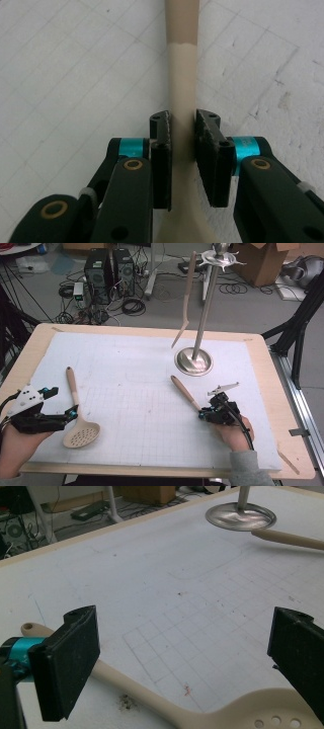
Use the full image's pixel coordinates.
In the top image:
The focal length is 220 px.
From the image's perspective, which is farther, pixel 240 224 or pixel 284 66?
pixel 284 66

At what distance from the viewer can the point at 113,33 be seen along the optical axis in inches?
5.39

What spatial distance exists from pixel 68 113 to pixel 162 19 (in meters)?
0.080

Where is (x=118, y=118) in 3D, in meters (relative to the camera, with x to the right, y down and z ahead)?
(-0.024, -0.002, 0.121)

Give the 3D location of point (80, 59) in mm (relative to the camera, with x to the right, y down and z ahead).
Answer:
(-50, -38, 134)

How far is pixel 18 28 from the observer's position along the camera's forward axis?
0.481ft

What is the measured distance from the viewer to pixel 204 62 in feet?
0.409

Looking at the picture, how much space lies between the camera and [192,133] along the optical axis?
0.301ft

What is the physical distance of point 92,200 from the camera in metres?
0.064

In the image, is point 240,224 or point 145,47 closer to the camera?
point 240,224

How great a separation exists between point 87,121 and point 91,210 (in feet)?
0.225

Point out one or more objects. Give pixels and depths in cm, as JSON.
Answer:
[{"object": "handle", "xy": [183, 101], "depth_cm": 9.3}]

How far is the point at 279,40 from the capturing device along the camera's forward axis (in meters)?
0.123

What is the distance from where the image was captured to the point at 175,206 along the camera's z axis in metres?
0.090

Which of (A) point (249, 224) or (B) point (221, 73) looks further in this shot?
(B) point (221, 73)

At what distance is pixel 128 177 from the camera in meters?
0.061

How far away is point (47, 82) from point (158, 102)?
0.070 metres

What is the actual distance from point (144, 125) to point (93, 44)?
63 millimetres
